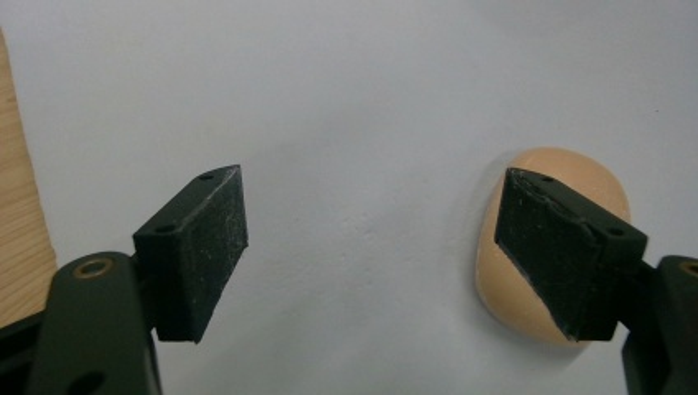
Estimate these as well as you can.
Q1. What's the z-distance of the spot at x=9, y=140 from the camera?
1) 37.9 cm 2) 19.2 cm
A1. 2

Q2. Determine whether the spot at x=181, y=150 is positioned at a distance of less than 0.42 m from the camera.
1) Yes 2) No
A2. 1

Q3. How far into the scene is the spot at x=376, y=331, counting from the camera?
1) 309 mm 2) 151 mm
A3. 2

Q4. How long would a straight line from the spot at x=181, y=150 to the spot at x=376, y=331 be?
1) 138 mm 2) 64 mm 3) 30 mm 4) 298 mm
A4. 1

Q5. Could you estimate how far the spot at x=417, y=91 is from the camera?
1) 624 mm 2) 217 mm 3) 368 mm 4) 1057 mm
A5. 2

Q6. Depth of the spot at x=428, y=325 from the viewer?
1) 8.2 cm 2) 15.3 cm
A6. 2

